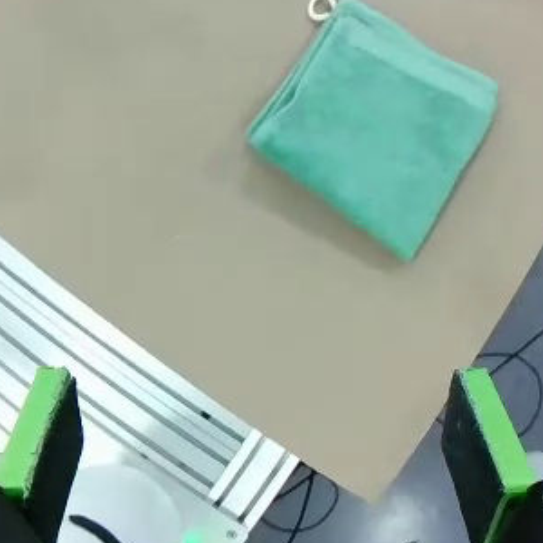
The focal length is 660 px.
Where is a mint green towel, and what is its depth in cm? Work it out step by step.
Position in the image: (377, 122)
Opposite edges: (290, 75), (459, 176)
Apparent size = √((459 − 290)² + (176 − 75)²) = 197 px
Physical size ≈ 17.1 cm
Distance from the camera = focal length × physical size ÷ apparent size = 660 × 17.1 ÷ 197 = 57.3 cm
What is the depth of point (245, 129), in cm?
58.2
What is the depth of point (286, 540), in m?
1.362
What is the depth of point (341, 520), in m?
1.367
